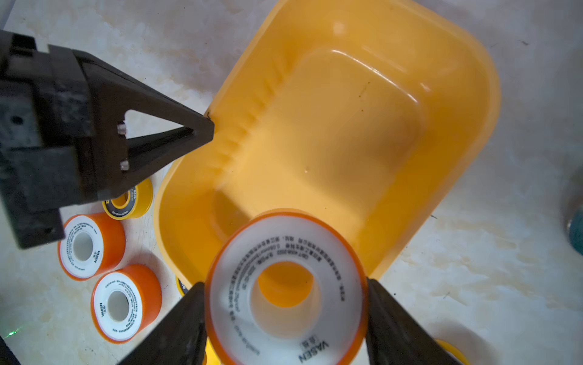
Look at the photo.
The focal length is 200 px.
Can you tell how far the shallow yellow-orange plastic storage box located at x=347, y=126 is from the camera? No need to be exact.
about 20 centimetres
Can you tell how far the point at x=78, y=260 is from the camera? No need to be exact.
about 24 centimetres
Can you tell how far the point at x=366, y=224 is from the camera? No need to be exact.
about 19 centimetres
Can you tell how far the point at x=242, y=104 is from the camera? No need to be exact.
about 19 centimetres
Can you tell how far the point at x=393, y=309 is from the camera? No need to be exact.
about 7 centimetres
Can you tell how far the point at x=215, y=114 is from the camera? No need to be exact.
about 17 centimetres
